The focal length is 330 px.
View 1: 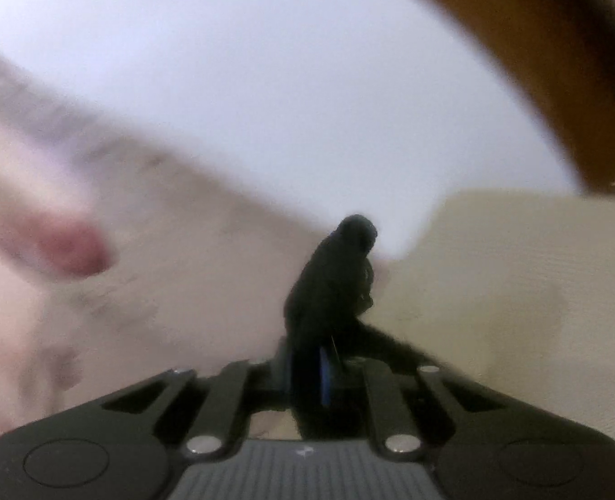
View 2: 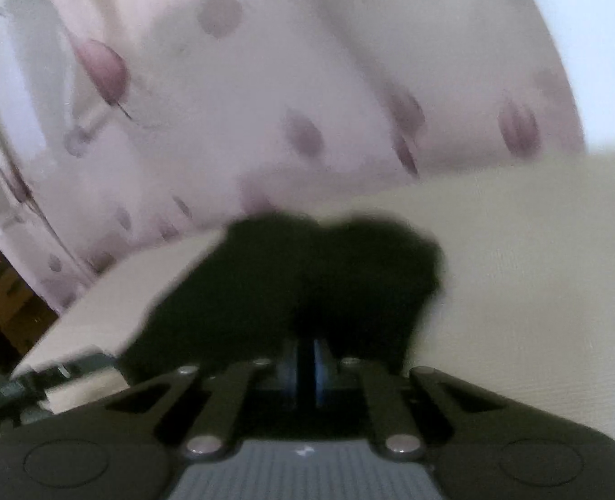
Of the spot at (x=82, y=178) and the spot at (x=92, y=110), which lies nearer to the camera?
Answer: The spot at (x=92, y=110).
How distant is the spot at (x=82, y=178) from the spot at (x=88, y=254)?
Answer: Approx. 22.0 cm.
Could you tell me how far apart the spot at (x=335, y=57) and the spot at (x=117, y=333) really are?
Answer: Approx. 49.2 cm.
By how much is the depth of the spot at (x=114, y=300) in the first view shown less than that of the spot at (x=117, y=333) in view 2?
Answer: 8.9 cm.
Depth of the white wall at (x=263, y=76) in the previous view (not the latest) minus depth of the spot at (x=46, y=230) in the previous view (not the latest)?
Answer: Approx. 8.2 cm.
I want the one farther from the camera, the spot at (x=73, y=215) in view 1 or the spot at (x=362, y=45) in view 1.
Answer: The spot at (x=362, y=45) in view 1.
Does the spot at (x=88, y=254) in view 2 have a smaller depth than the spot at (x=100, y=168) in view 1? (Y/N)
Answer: N.
